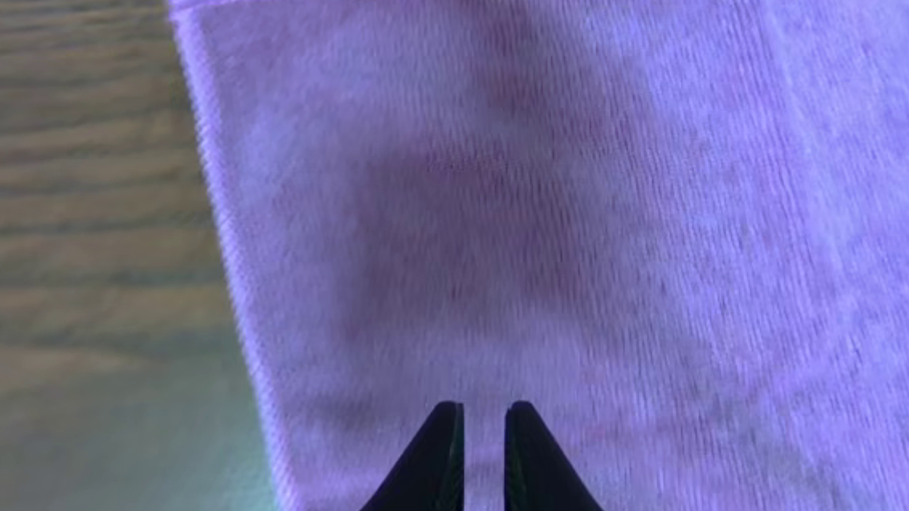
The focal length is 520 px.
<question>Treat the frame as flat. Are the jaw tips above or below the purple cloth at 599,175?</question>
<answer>The jaw tips appear below the purple cloth at 599,175 in the frame.</answer>
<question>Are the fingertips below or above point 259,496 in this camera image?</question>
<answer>In the camera image, the fingertips are above point 259,496.</answer>
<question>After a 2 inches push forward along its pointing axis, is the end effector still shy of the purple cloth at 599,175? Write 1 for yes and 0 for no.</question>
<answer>1</answer>
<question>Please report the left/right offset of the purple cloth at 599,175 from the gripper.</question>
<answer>It comes to 3.7 centimeters to the right.</answer>
